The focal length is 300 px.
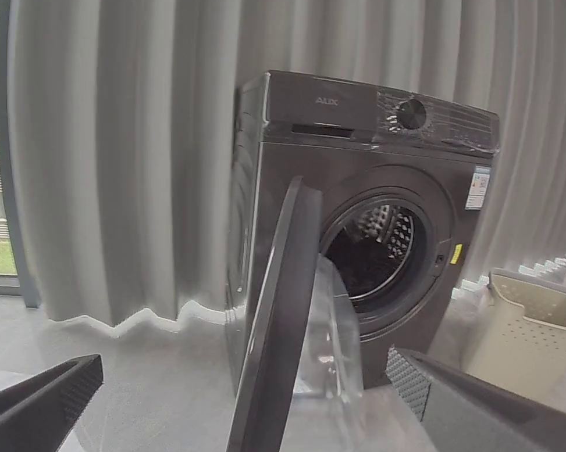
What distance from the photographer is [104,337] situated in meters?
0.914

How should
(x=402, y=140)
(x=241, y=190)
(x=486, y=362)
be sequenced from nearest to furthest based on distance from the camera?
1. (x=402, y=140)
2. (x=241, y=190)
3. (x=486, y=362)

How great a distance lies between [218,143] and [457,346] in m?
1.182

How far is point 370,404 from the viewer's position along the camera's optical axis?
84.2 cm

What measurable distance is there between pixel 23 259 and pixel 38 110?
0.551m

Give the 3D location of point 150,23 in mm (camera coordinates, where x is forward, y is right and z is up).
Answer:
(675, -352, 563)

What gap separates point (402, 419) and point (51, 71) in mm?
1430

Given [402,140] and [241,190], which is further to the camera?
[241,190]

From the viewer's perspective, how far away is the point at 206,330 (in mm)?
1057

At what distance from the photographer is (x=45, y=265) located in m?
0.805

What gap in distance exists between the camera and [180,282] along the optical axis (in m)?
1.018

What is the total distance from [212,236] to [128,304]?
0.399m

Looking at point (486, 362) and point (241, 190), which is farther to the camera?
point (486, 362)

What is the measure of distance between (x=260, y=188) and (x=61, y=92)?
26.17 inches

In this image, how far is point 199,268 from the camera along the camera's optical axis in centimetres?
104.6

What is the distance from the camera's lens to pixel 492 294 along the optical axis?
0.884m

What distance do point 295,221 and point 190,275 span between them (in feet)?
2.940

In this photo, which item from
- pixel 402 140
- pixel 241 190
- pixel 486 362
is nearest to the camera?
pixel 402 140

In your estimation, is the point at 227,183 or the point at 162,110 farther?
the point at 227,183

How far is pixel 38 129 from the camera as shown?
66.7 centimetres

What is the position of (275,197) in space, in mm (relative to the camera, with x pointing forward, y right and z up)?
(560, -13, 52)

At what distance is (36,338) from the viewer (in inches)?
31.88

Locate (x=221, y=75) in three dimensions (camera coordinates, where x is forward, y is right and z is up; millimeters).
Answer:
(794, -169, 435)
